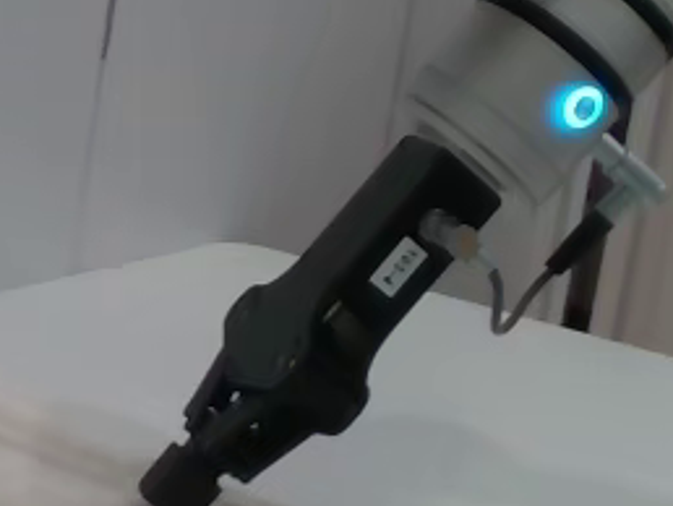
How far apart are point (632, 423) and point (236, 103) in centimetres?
32.8

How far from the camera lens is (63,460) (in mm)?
571

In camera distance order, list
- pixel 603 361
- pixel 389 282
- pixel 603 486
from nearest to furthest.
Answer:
pixel 389 282 → pixel 603 486 → pixel 603 361

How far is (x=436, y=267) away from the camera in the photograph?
47.0 centimetres

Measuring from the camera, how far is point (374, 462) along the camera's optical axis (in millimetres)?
632

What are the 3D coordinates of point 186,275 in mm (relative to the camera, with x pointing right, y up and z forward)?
(-84, -13, 890)

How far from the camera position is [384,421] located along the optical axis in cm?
68.8

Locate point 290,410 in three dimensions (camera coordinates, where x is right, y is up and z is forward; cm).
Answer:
(-1.3, -4.5, 46.0)

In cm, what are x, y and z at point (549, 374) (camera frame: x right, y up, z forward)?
(10.4, -5.9, 80.6)

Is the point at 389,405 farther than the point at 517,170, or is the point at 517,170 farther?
the point at 389,405

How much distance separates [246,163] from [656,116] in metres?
1.59

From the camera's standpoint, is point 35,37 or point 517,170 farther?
point 35,37

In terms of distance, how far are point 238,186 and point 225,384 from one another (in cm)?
50.7

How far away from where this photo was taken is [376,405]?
0.71 meters

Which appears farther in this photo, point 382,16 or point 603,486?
point 382,16

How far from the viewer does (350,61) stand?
1.08m

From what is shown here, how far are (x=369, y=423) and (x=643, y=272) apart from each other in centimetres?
191.2

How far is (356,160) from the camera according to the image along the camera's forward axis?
1134mm

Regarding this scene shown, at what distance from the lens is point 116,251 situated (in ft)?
2.88

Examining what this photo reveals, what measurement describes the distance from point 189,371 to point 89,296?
0.13 metres

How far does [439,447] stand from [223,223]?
1.148 feet

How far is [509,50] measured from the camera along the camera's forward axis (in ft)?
1.56

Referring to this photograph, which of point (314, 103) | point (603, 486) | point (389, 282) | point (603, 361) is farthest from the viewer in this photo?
point (314, 103)
